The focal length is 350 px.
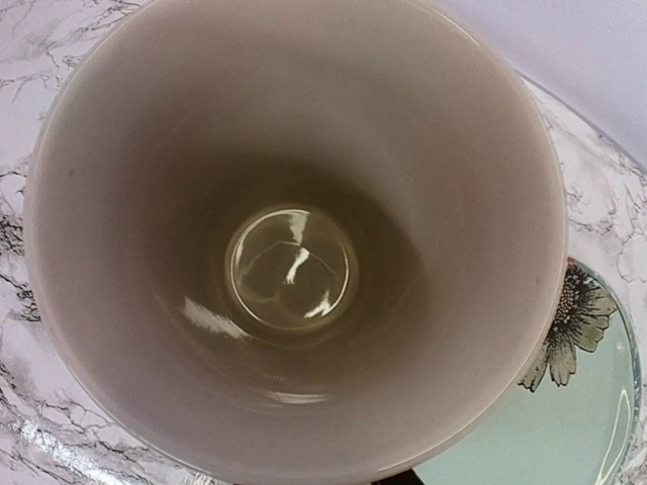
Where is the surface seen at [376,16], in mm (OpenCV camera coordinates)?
(14, -51, 67)

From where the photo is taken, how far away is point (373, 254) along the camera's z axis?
141 millimetres

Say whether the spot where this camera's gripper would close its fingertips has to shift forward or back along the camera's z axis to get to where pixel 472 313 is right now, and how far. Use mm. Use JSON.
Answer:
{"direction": "back", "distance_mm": 20}

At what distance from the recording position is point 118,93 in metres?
0.067

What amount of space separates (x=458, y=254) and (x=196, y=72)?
0.271ft

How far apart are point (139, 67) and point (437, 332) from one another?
3.81 inches

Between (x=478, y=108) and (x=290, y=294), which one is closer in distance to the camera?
(x=478, y=108)

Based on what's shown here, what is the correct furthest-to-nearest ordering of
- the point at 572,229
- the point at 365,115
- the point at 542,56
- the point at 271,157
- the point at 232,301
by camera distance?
the point at 542,56
the point at 572,229
the point at 232,301
the point at 271,157
the point at 365,115

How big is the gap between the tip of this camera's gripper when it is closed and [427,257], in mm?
58

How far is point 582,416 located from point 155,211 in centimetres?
25.7

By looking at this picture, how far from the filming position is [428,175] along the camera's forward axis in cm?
9.6

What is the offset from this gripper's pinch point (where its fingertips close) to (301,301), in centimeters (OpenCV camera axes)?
(-0.7, -2.4, 6.1)

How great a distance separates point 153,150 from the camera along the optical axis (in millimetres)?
84

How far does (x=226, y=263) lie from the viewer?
0.151 metres

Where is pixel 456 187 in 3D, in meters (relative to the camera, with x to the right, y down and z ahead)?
(0.038, -0.014, 0.087)

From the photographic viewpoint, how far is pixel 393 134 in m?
0.097

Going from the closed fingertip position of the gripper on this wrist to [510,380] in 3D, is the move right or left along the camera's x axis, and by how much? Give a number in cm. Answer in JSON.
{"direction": "right", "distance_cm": 3.4}

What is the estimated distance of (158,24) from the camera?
6.3 cm

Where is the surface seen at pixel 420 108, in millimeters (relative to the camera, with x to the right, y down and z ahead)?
(27, -34, 84)

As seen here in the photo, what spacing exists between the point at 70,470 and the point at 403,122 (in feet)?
0.796

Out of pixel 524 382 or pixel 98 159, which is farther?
pixel 524 382

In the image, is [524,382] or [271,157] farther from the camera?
[524,382]

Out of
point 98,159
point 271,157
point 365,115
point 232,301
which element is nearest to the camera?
point 98,159

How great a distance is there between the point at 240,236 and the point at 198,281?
3.5cm

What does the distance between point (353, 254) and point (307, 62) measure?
9.3 cm

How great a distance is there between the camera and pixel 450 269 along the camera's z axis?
0.296 ft

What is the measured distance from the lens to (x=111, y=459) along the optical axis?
145mm
